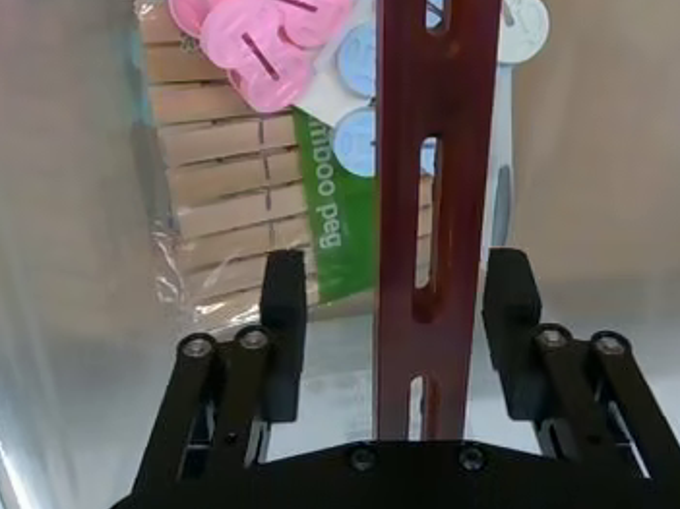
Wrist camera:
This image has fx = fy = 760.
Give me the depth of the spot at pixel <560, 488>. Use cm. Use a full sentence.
The camera is separated from the spot at pixel <560, 488> by 11.9 centimeters.

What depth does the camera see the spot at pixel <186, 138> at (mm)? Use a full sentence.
The distance between the lens and the spot at pixel <186, 138> is 262 millimeters.

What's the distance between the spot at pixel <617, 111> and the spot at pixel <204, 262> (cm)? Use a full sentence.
Between the spot at pixel <617, 111> and the spot at pixel <204, 262>, the distance is 18.5 centimeters.

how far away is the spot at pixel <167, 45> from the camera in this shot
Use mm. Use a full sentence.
In this image, the depth of the spot at pixel <167, 45> is roughly 244 millimeters.

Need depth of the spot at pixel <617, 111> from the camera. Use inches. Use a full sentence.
The distance between the lens and the spot at pixel <617, 111> is 12.7 inches.

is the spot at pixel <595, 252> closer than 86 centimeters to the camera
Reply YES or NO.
YES.

